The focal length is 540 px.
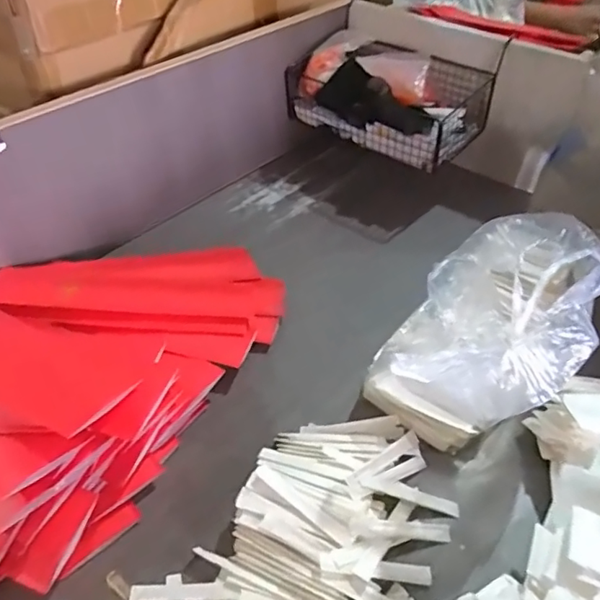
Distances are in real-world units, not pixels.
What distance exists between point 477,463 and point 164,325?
1.120 ft

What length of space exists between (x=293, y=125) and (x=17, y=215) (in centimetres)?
46.2

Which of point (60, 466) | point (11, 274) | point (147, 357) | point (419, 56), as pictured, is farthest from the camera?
point (419, 56)

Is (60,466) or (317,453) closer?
(60,466)

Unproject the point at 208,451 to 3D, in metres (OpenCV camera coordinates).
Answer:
(-0.086, 0.143, 0.507)

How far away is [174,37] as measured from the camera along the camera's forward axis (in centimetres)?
68.5

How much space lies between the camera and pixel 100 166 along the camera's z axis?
64.1cm

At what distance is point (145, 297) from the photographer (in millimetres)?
594

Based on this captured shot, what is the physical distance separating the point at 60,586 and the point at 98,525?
0.049 meters

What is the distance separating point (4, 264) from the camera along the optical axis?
1.978ft

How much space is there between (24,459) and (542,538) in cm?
38.6

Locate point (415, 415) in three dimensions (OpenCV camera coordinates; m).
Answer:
(0.108, 0.109, 0.506)

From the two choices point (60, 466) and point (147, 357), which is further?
point (147, 357)

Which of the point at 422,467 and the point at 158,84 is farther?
the point at 158,84

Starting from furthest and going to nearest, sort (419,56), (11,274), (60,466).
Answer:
(419,56), (11,274), (60,466)

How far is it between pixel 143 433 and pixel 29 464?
0.302ft

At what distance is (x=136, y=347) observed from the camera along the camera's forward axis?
49.2cm

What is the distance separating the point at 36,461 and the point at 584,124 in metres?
0.702

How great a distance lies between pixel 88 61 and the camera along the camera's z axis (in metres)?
0.628

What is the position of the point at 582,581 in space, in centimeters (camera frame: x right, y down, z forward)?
(18.3, 18.3, 34.9)

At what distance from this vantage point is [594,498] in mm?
389

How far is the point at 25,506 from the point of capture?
1.308 ft

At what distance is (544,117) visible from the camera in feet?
2.664
